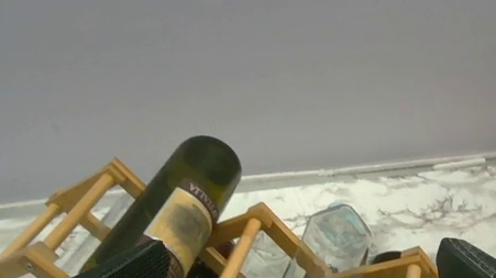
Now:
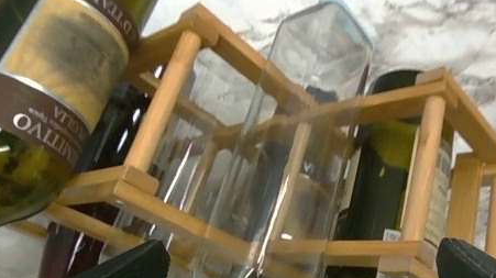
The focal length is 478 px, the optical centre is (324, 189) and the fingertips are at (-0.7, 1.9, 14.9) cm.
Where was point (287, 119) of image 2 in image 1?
out of view
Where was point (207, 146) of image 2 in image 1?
out of view
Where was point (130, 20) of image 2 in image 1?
[216, 210]
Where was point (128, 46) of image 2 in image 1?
[212, 226]
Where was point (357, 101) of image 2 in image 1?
[361, 269]
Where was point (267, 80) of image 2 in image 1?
[300, 254]
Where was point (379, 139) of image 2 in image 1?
out of view
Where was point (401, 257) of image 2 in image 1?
out of view
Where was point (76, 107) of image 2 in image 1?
[182, 260]
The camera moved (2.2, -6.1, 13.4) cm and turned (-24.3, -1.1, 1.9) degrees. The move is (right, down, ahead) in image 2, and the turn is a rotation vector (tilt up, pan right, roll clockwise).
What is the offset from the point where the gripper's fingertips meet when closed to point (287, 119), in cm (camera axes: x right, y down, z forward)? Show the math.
Same point in image 1: out of view, so can't triangulate
Depth by eye ≈ 28.7 cm
Right of the camera = (x - centre x) × depth / focal length = (287 - 324) × 28.7 / 478 = -2.2 cm
Down from the camera = (y - centre y) × depth / focal length = (119 - 189) × 28.7 / 478 = -4.2 cm
From the fingertips = (right, down, depth) - fingertips = (-2.2, -4.2, 28.7) - (-0.7, 1.9, 14.9) = (-1.5, -6.1, 13.8) cm
Between the fingers? no
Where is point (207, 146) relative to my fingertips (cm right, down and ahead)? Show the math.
Same point in image 1: out of view, so can't triangulate
Depth by eye ≈ 38.7 cm
Right of the camera = (x - centre x) × depth / focal length = (207 - 324) × 38.7 / 478 = -9.5 cm
Down from the camera = (y - centre y) × depth / focal length = (146 - 189) × 38.7 / 478 = -3.5 cm
From the fingertips = (right, down, depth) - fingertips = (-9.5, -3.5, 38.7) - (-0.7, 1.9, 14.9) = (-8.8, -5.4, 23.8) cm
Between the fingers? no
